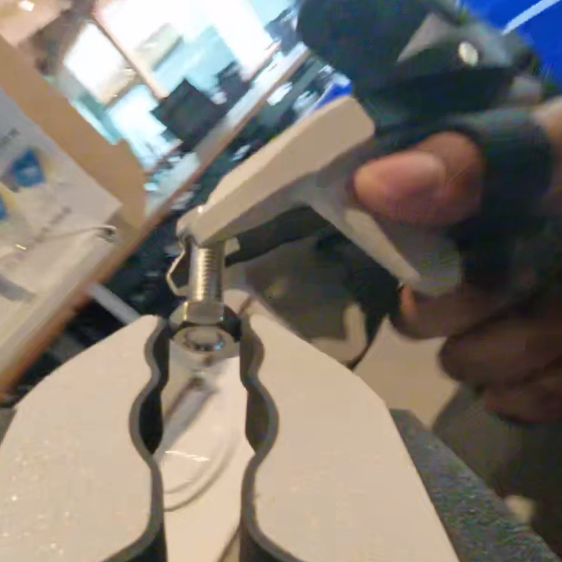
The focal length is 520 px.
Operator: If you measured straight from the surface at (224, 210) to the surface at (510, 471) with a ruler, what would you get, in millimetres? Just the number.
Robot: 161
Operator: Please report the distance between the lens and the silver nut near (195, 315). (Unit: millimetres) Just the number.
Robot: 130
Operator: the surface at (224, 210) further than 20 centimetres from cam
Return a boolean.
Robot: False
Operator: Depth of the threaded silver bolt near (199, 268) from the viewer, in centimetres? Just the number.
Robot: 14.0
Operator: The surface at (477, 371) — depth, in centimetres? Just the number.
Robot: 18.5
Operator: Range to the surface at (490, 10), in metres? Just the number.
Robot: 0.502
